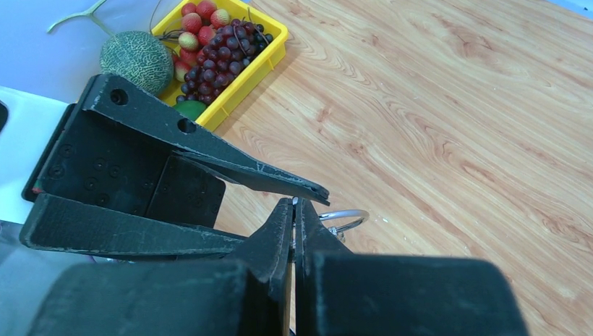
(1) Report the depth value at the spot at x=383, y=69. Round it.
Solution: Approx. 0.56 metres.
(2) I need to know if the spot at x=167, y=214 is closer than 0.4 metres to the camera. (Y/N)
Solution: Y.
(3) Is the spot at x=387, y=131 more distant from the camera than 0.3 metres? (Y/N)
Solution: Y.
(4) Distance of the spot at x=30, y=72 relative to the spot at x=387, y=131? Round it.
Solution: Approx. 0.62 metres.
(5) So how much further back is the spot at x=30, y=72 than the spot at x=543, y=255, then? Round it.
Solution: Approx. 0.10 metres.
